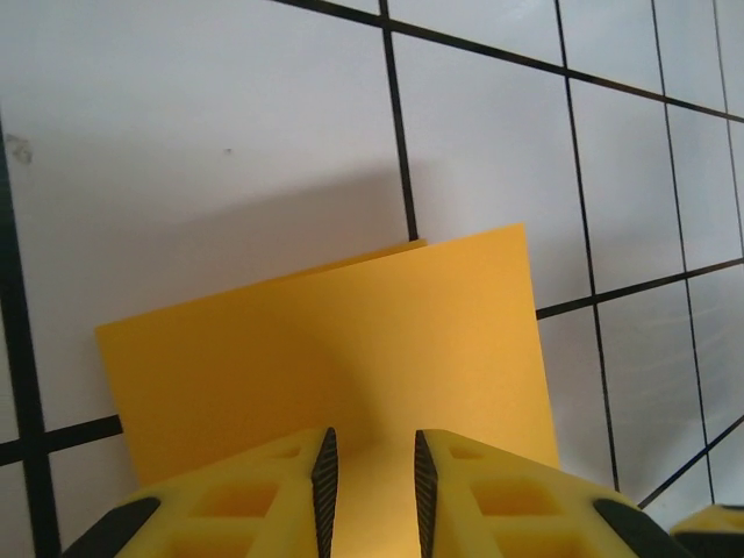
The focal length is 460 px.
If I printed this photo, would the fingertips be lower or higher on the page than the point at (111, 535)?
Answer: higher
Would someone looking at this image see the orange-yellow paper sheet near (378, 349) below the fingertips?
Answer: no
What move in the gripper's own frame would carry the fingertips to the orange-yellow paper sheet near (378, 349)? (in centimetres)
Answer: right by 0.0; up by 1.3; forward by 1.6
